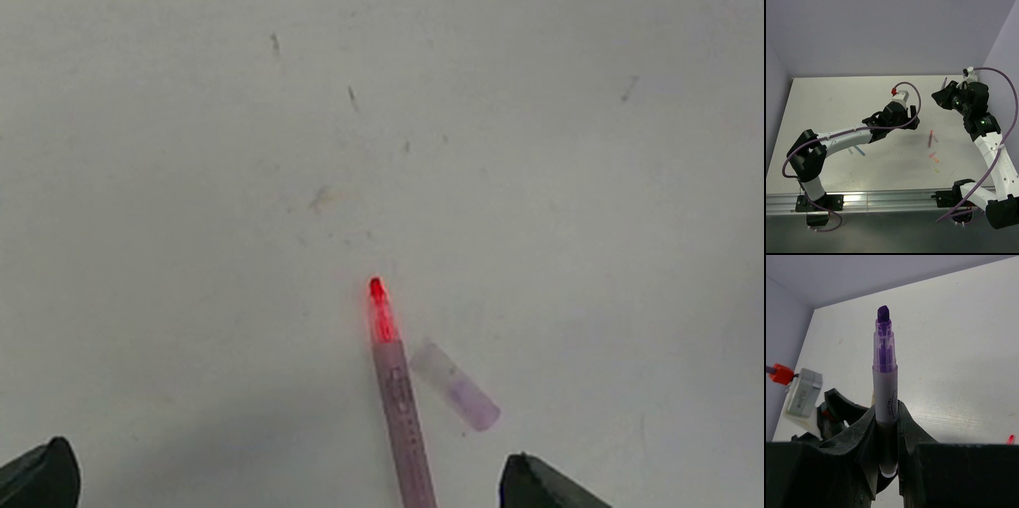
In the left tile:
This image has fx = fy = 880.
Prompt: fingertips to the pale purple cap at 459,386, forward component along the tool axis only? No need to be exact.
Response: 13 cm

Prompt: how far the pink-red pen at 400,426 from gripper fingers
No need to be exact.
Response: 18 cm

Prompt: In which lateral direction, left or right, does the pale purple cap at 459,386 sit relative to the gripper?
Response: right

